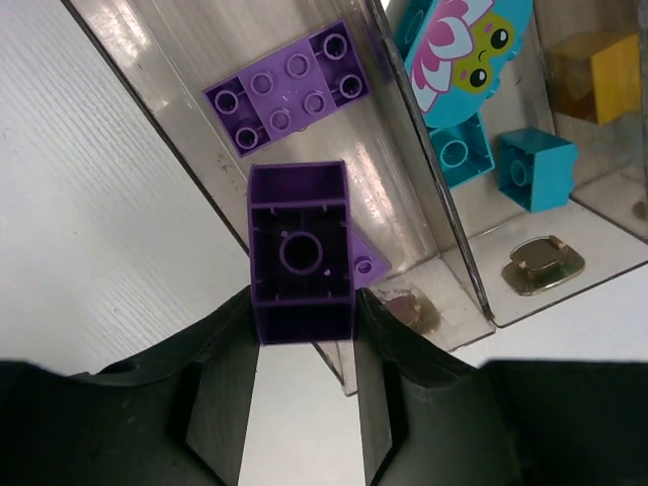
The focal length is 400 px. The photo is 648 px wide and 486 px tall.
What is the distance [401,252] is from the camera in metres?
0.23

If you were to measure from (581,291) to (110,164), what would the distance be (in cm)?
22.7

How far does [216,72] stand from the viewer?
174mm

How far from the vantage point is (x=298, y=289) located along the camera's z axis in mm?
137

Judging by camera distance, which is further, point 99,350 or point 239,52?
point 99,350

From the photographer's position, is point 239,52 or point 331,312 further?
point 239,52

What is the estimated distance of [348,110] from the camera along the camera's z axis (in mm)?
189

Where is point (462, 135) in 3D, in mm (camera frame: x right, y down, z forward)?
(67, -53, 184)

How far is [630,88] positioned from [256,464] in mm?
338

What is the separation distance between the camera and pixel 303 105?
6.43 inches

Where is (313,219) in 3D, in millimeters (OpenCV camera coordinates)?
(-2, -10, 137)

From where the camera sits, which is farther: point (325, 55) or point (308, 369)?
point (308, 369)

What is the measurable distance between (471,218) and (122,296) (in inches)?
8.08

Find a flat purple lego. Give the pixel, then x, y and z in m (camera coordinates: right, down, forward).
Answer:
(296,96), at (-0.010, -0.062, 0.161)

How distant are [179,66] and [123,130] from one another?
40mm

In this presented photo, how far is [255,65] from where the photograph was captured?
15.2 cm

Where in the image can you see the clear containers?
(430, 217)

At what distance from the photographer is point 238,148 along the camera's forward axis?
169 millimetres

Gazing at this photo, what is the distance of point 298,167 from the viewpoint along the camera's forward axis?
136mm
